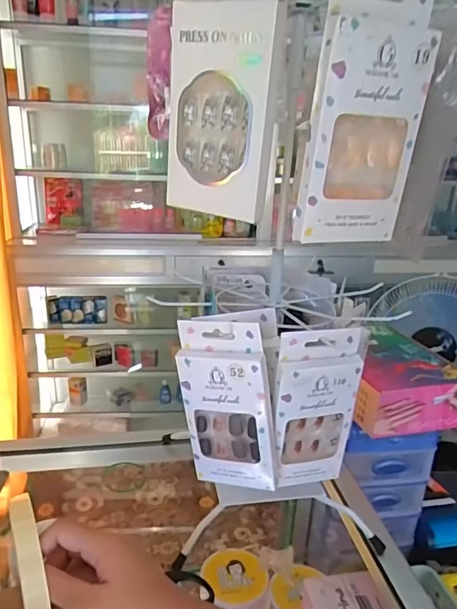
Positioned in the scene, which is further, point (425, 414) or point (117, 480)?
point (117, 480)

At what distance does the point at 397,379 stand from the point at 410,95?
0.39 meters

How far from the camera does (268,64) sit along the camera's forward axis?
0.28 m

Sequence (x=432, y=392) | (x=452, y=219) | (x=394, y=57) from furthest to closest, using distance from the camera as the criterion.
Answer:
(x=452, y=219) > (x=432, y=392) > (x=394, y=57)

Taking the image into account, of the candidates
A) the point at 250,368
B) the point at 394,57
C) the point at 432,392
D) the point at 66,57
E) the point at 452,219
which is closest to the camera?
the point at 394,57

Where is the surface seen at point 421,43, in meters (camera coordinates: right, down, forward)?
(0.107, -0.144, 0.289)

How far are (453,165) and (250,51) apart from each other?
2.08 metres

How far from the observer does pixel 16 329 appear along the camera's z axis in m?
1.62

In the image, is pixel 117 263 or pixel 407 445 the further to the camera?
pixel 117 263

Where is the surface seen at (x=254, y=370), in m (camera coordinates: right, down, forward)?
(0.018, 0.048, 0.352)

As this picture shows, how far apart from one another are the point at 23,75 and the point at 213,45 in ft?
6.29

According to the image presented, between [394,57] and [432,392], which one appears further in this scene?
[432,392]

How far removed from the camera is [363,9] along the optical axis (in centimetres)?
28.1

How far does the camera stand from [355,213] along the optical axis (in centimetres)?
31.5

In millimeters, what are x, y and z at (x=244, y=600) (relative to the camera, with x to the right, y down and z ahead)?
(20, 347, 552)

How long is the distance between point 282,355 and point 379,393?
25.1 cm

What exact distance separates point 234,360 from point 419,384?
1.084ft

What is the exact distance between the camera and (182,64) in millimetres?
306

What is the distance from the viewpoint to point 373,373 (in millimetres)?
617

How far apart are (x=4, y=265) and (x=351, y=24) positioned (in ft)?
4.90

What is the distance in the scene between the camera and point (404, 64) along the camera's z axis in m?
0.29

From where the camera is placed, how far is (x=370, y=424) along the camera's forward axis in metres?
0.59

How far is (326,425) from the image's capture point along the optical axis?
0.40 m
